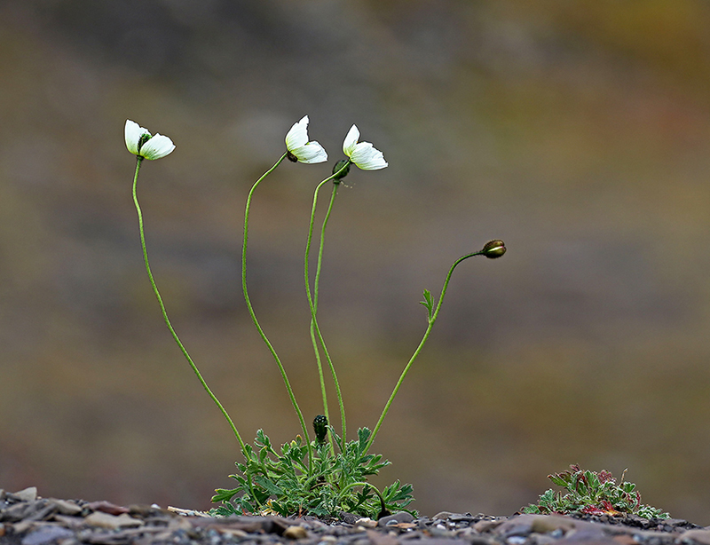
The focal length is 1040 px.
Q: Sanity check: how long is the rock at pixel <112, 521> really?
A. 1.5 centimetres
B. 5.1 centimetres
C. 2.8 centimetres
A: C.
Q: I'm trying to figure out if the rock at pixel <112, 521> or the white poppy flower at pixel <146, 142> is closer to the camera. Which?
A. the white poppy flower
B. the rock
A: B.
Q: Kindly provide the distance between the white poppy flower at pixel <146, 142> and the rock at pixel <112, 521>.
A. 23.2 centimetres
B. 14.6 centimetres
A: A.
